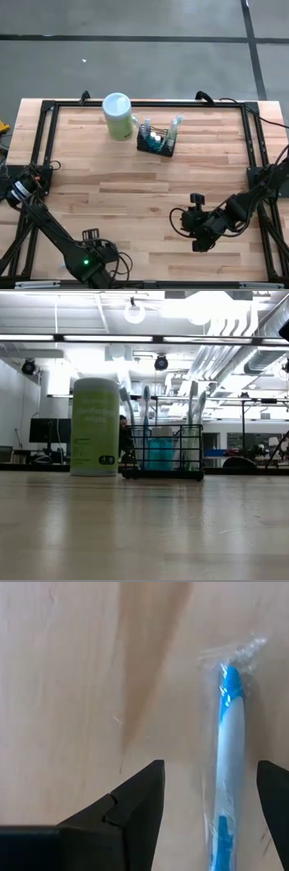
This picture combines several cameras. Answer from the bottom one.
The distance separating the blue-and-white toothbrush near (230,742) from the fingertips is 1.6 cm.
